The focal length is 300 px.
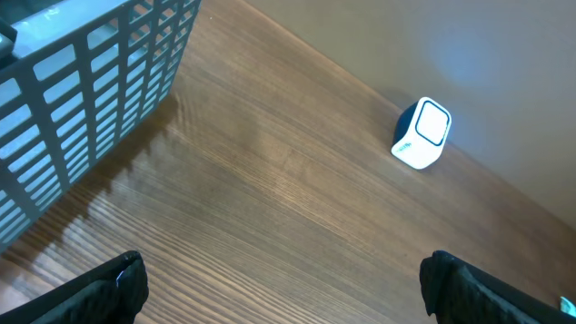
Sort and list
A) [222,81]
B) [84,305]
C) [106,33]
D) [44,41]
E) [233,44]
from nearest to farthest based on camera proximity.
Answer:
[84,305] < [44,41] < [106,33] < [222,81] < [233,44]

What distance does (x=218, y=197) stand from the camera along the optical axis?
419 millimetres

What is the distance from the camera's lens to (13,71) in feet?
0.403

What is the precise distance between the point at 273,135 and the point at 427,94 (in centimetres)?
39.0

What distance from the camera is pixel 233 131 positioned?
48.0 centimetres

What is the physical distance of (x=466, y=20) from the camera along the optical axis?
52.7 centimetres

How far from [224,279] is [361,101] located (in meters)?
0.471

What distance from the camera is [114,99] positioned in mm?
260

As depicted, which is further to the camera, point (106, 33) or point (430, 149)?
point (430, 149)

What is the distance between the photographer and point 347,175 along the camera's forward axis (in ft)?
1.781

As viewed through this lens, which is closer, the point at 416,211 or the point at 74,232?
the point at 74,232

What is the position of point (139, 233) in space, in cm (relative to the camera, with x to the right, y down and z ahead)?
(-18.1, 8.7, 35.7)

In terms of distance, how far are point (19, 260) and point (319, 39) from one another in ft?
2.031

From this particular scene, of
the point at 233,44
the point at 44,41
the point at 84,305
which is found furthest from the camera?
the point at 233,44

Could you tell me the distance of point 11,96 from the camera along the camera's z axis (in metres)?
0.139

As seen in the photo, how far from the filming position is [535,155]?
683 millimetres

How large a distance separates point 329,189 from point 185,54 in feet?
1.119

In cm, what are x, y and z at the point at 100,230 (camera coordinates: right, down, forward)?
(-21.8, 8.0, 34.0)

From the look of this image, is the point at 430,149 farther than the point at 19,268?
Yes

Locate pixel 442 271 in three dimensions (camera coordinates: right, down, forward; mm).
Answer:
(47, 34, 89)

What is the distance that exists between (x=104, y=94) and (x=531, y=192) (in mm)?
968

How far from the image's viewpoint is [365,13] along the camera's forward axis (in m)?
0.579

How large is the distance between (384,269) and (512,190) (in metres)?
0.529
